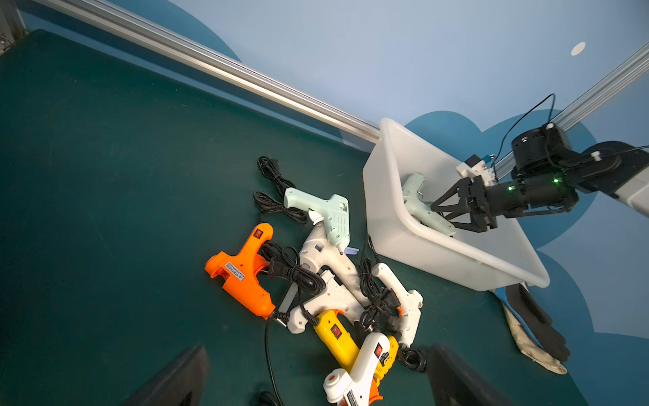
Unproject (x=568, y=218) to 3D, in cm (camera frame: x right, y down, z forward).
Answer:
(61.7, 0.8, 56.5)

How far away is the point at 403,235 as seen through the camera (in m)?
0.379

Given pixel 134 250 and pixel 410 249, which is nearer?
pixel 134 250

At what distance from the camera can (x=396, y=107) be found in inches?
21.96

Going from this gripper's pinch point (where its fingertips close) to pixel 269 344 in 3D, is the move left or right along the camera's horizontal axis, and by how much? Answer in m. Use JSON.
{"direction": "left", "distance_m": 0.062}

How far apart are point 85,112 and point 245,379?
40.1 centimetres

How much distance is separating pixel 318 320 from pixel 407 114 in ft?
1.688

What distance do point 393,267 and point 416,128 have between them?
371mm

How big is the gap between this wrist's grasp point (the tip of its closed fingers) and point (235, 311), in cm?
21.7

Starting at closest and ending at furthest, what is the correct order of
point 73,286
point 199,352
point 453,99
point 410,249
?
1. point 199,352
2. point 73,286
3. point 410,249
4. point 453,99

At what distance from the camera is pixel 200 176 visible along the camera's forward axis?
1.147 ft

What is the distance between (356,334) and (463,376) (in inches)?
10.27

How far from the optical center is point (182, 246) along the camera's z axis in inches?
11.30

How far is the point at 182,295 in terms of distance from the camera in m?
0.260

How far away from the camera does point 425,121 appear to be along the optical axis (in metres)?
0.591

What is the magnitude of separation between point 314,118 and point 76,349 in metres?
0.476

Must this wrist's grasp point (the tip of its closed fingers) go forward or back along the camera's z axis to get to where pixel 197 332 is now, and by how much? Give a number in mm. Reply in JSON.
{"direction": "forward", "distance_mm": 153}

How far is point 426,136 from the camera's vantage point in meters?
0.625

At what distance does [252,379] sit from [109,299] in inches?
6.56

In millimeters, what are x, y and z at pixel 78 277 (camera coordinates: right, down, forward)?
(-245, 59, 228)

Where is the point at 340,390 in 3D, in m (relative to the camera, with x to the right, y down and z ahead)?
(0.021, 0.171, 0.235)

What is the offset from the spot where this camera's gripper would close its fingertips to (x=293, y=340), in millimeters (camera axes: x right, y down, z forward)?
(-34, 99, 192)

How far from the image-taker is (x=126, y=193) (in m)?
0.290

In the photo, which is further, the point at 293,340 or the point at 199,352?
the point at 293,340

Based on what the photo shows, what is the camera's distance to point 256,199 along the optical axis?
14.25 inches

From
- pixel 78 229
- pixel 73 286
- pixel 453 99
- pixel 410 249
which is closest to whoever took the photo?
pixel 73 286

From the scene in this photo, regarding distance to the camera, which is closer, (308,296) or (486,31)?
(308,296)
